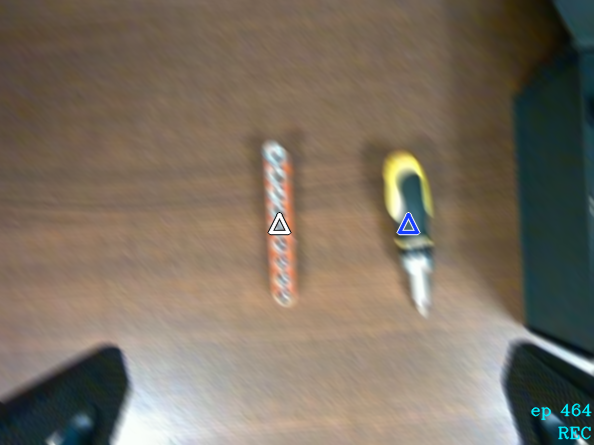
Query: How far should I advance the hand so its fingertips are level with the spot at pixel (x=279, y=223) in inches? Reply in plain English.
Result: Approximately 7.8 inches.
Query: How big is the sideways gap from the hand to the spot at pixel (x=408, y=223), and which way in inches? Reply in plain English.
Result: Roughly 2.5 inches right for the spot at pixel (x=408, y=223).
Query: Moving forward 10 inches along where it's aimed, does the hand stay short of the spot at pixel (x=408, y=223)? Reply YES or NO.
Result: NO
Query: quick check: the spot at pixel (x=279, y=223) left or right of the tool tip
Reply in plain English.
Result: Left, judging by the image.
